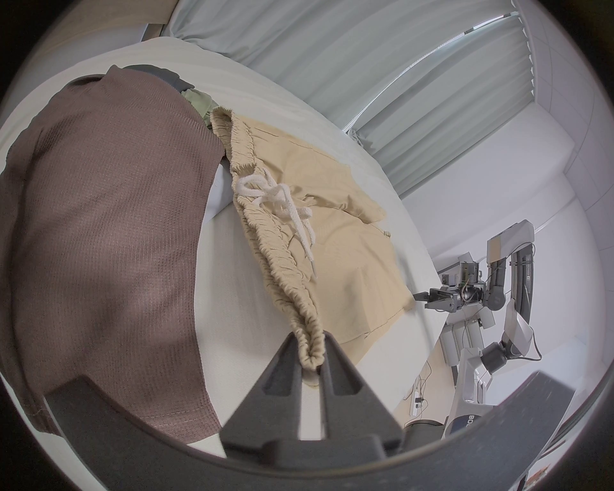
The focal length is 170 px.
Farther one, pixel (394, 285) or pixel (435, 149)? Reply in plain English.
Pixel (435, 149) is the farther one.

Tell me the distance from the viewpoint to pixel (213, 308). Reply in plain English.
Approximately 5.0 in.

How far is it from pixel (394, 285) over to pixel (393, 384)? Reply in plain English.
Roughly 7.7 in in a straight line.

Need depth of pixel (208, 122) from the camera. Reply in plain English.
Maybe 6.7 in.

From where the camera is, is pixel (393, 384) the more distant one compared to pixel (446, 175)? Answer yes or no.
no

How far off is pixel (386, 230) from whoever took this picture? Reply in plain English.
It's roughly 19.7 in from the lens.

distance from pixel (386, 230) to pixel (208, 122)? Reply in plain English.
That's roughly 20.6 in.

